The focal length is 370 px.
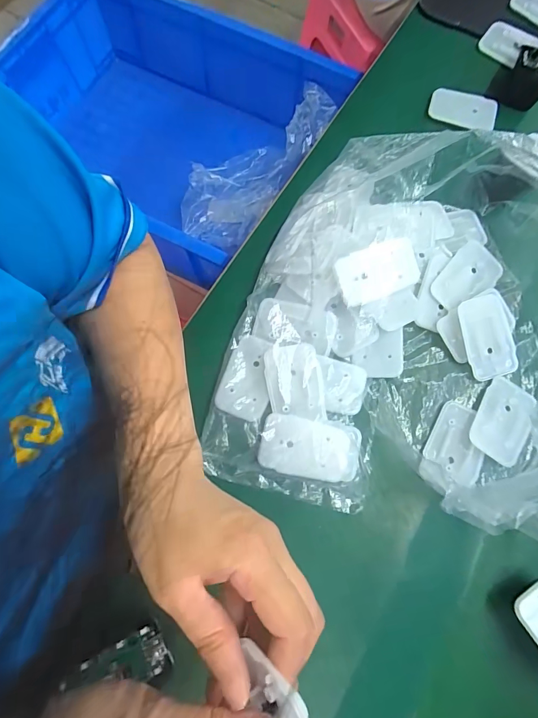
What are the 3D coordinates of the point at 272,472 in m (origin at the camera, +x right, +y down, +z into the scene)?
(0.003, 0.090, 0.295)

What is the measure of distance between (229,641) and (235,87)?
0.813 meters

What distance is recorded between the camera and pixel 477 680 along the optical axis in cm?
27.2

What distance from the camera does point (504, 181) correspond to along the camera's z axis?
0.342 metres

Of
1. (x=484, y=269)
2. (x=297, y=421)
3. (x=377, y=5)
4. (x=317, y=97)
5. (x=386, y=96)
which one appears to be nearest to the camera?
(x=297, y=421)

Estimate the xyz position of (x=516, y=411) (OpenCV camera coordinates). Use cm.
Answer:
(20.5, 4.3, 31.0)

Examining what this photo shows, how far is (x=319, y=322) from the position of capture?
1.060ft

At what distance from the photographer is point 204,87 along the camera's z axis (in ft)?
2.380

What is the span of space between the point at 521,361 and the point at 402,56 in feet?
1.260

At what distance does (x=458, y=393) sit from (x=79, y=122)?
80.5cm

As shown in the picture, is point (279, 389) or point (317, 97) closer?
point (279, 389)

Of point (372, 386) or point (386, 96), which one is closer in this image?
point (372, 386)

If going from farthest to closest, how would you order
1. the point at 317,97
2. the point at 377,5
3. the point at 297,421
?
the point at 377,5, the point at 317,97, the point at 297,421

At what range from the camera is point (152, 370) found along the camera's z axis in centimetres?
27.5

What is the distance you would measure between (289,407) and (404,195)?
21.8cm

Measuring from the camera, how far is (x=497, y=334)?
1.060 ft

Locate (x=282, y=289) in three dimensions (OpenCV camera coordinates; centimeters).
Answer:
(1.2, -6.2, 33.2)

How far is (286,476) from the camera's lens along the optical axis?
29.5cm

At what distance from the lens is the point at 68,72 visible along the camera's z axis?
2.210ft

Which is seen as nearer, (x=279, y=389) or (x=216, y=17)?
(x=279, y=389)

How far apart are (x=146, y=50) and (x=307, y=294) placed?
69.9 centimetres

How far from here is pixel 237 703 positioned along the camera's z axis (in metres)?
0.163

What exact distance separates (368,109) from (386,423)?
0.368 metres
